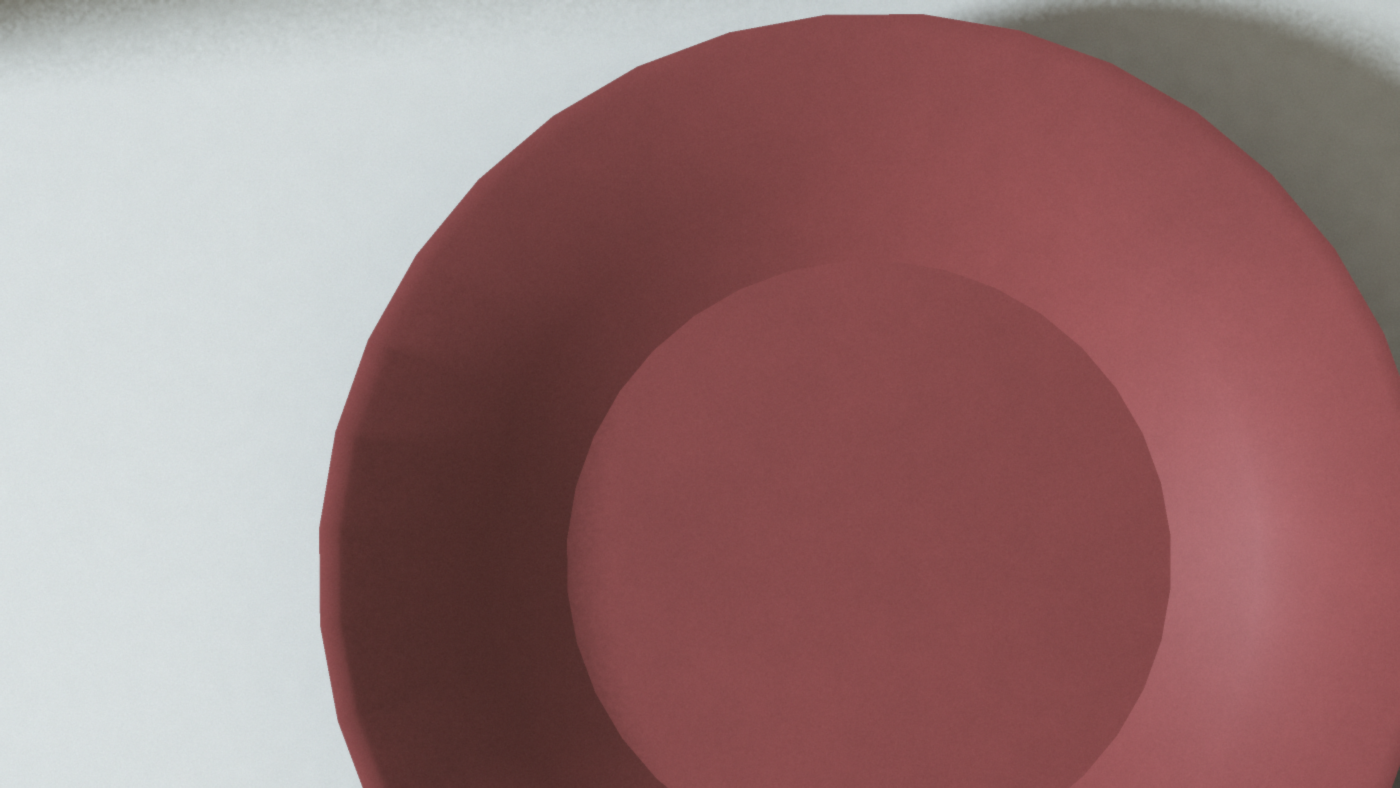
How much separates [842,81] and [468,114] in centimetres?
6.6

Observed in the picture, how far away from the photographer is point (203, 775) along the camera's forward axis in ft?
1.376

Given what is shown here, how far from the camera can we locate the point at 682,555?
1.361 feet

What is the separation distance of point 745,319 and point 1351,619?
113 millimetres

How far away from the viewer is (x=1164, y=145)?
0.397 m

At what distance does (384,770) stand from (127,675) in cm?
5.4

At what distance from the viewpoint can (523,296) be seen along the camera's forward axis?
0.403 m

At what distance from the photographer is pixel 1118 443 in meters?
0.415

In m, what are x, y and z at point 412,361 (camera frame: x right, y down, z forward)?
(-0.047, -0.005, 0.398)

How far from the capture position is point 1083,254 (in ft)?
1.342

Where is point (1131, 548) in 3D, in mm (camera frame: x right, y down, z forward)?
(74, 26, 415)

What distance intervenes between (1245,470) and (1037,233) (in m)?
0.053

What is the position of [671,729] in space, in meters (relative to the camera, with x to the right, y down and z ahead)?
(-0.005, 0.057, 0.415)

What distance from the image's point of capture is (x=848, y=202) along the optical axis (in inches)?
16.13

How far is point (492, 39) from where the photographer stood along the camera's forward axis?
418 mm

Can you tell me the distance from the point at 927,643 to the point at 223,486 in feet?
0.408

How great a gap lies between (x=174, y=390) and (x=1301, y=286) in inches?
7.53

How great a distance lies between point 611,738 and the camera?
41.5 cm
